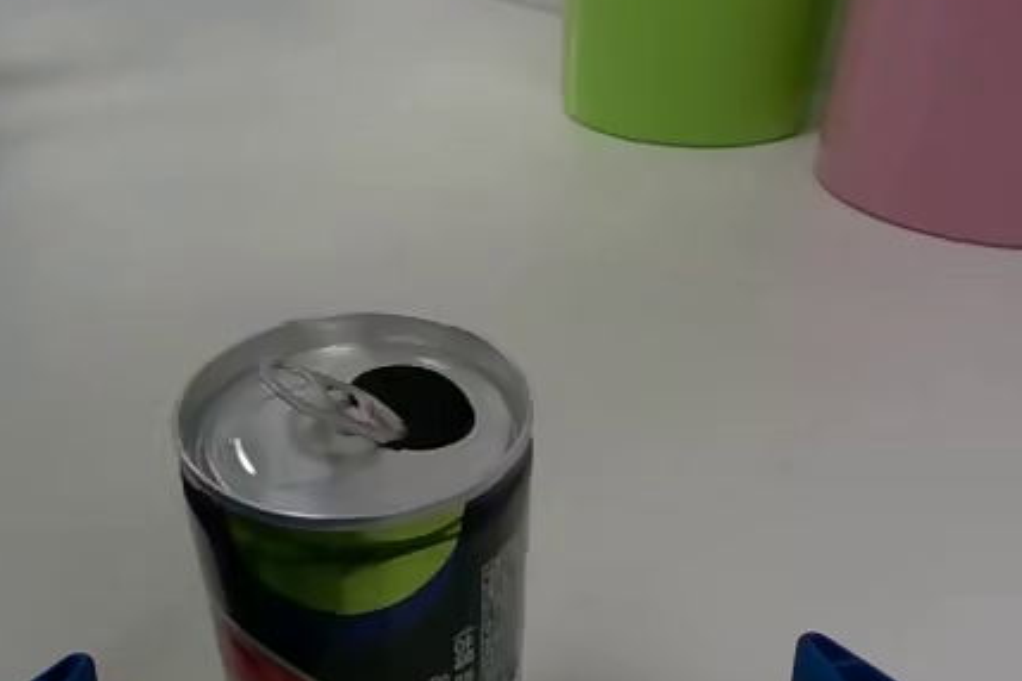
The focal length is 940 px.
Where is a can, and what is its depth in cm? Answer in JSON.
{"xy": [358, 639], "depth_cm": 12.6}
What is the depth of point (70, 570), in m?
0.252
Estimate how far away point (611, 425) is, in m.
0.305
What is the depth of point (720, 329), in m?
0.354
